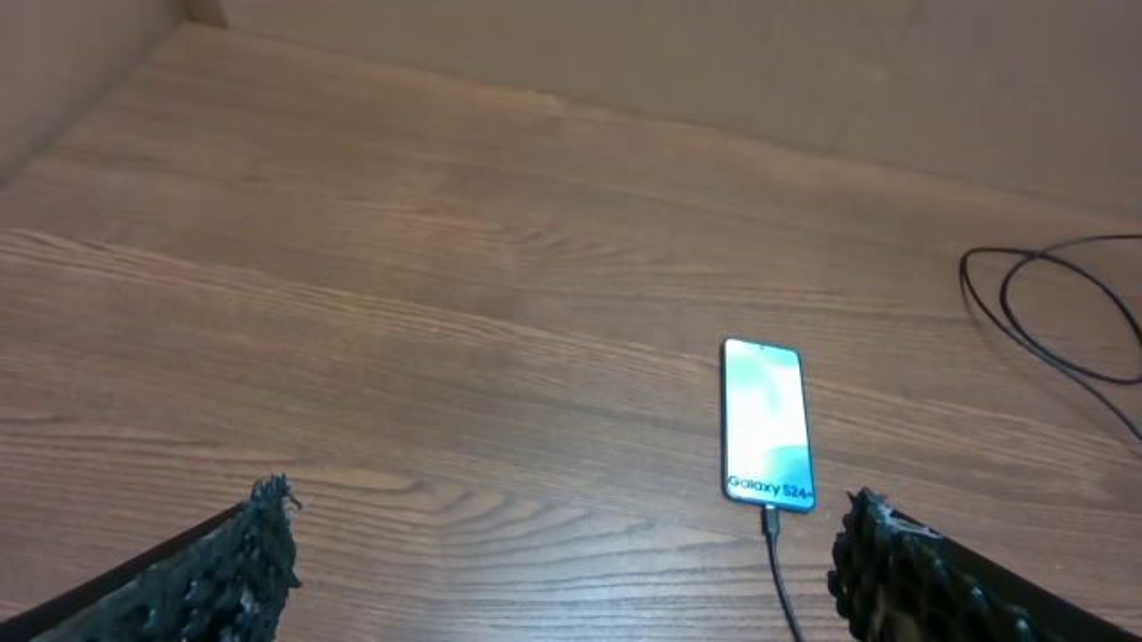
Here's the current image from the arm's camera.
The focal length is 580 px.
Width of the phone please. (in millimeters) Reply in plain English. Around 76 mm, I'd say.
